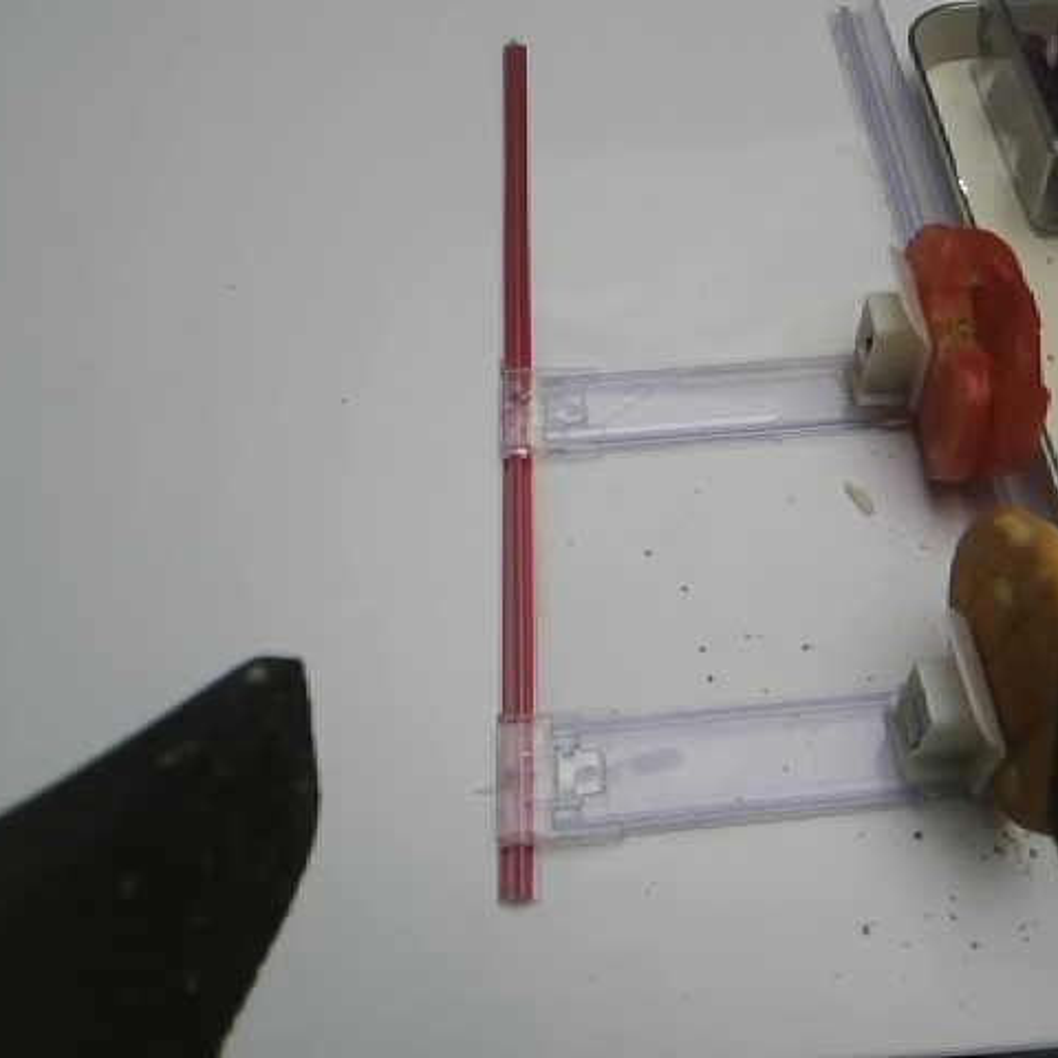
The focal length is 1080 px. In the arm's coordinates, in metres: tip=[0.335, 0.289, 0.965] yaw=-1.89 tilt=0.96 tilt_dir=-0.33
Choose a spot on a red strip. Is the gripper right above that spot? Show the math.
Red strip: pixel (519, 530)
Spot straight below the gripper: (661, 1004)
Gap right in the image: about -0.050 m
Gap up in the image: about 0.151 m
Image right, in the arm's axes = (cos(yaw), sin(yaw)) = (cos(-1.89), sin(-1.89)) = (-0.314, -0.949)
Image up, in the arm's axes = (-sin(yaw), cos(yaw)) = (0.949, -0.314)
Move = gap right * image right + gap up * image up = -0.050 * (-0.314, -0.949) + 0.151 * (0.949, -0.314) = (0.159, 0.000) m
Target = tip + move = (0.335, 0.289) + (0.159, 0.000) = (0.494, 0.289) m
Distance to move = sqrt(0.159^2 + 0.000^2) = 0.159 m
Lined up (within 0.02 m)? 0.159 >= 0.02, so no
